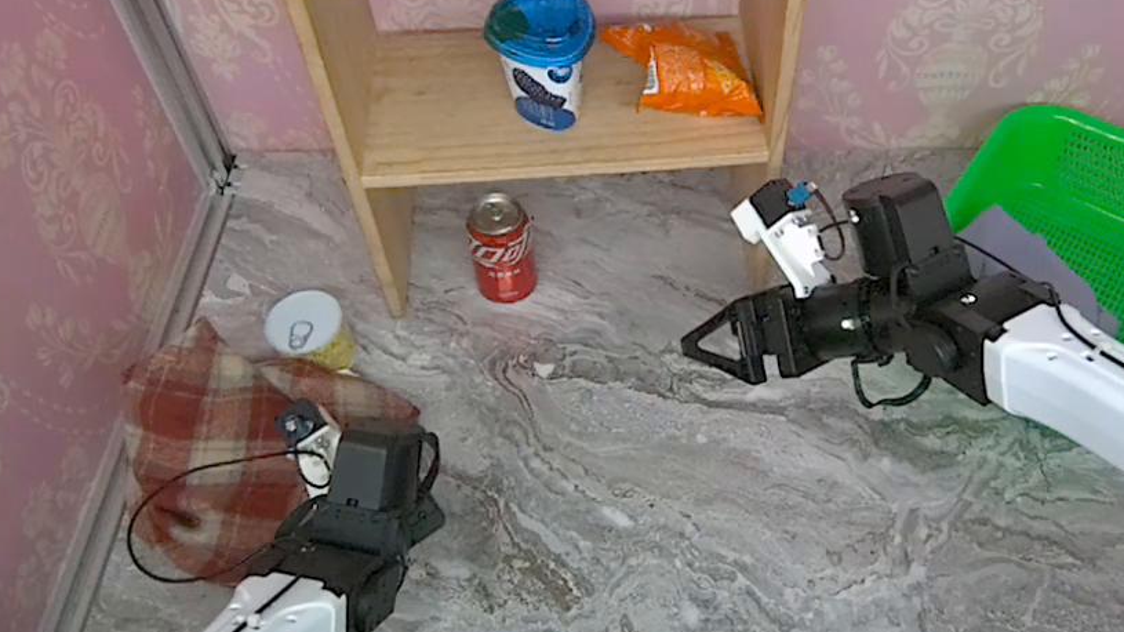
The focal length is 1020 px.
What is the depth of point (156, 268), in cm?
114.8
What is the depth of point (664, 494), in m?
0.96
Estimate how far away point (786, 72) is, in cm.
86.6
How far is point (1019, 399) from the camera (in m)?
0.63
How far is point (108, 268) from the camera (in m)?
1.04
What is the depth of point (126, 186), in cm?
107.7
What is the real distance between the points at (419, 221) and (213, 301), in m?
0.23
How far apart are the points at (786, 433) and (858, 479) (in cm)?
8.0
